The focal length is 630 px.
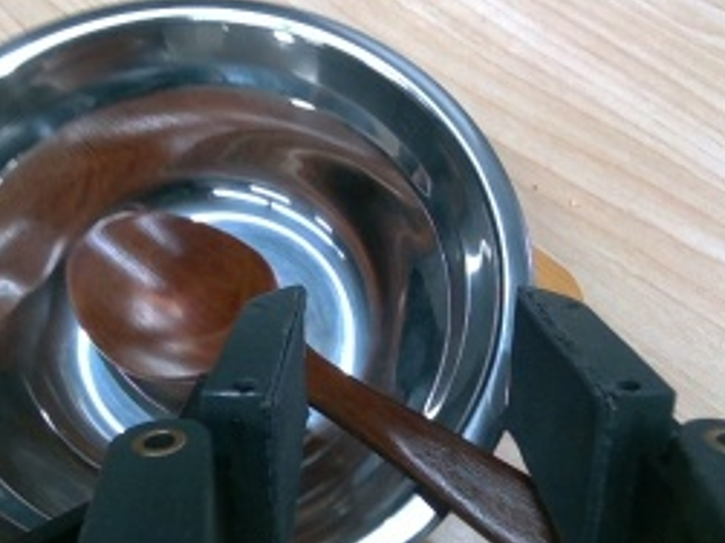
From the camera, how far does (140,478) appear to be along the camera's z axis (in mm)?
63

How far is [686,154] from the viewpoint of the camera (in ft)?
0.687

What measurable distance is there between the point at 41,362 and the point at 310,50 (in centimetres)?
9.7

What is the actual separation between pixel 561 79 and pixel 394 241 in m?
0.104

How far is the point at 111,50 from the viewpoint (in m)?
0.147

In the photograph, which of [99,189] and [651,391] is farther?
[99,189]

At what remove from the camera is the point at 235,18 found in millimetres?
150

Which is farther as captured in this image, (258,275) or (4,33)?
(4,33)

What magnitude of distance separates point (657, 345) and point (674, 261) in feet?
0.096

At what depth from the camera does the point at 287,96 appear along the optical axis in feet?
0.517

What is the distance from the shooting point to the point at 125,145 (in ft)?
0.516

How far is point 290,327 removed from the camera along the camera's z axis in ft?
0.292

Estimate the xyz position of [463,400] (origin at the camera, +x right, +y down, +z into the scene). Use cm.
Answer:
(1.8, 2.3, 11.3)

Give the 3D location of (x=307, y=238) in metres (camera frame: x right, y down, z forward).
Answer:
(-0.015, -0.009, 0.172)

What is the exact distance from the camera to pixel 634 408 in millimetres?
70

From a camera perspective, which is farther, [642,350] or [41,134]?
[642,350]

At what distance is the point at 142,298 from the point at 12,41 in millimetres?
64
